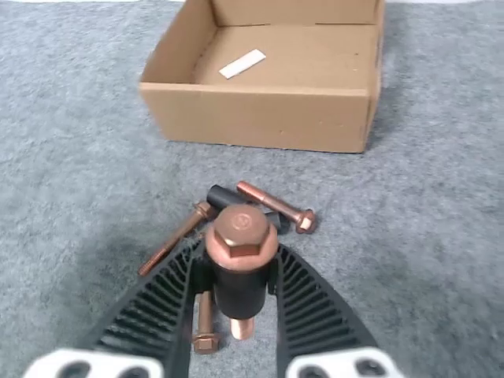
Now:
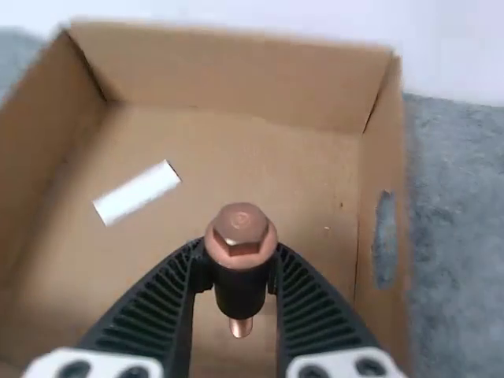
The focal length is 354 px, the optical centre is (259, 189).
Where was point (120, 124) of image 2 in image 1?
[227, 38]
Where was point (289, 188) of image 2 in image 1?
[329, 54]
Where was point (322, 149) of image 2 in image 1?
[349, 34]
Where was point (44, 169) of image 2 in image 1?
[195, 52]
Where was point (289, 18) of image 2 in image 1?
out of view
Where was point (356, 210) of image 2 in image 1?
[369, 59]
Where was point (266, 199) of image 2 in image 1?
[316, 61]
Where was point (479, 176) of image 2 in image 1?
[448, 37]
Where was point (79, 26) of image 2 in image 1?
out of view
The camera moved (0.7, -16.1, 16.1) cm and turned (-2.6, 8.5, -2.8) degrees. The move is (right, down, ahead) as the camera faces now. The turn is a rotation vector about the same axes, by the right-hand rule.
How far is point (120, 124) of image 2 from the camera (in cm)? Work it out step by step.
Same point in image 1: (227, 38)
Lens distortion: small
Without the rotation = (227, 38) rotated by (2.6, -8.5, 2.8) degrees = (180, 12)
Shift in y = 12 - 124 = -112 px
Pixels from centre = 12 - 189 = -177 px
Depth = (focal length · move down - pixels from centre · move ahead) / shift = (354 · (-16.1) - (-177) · 16.1) / (-112) = (-5699.4 - (-2849.7)) / (-112) = -2849.7 / (-112) = 25.4 cm
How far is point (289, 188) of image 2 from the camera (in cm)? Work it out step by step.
Same point in image 1: (329, 54)
Lens distortion: small
Without the rotation = (329, 54) rotated by (2.6, -8.5, 2.8) degrees = (283, 40)
Shift in y = 40 - 188 = -148 px
Pixels from centre = 40 - 189 = -149 px
Depth = (focal length · move down - pixels from centre · move ahead) / shift = (354 · (-16.1) - (-149) · 16.1) / (-148) = (-5699.4 - (-2398.9)) / (-148) = -3300.5 / (-148) = 22.3 cm
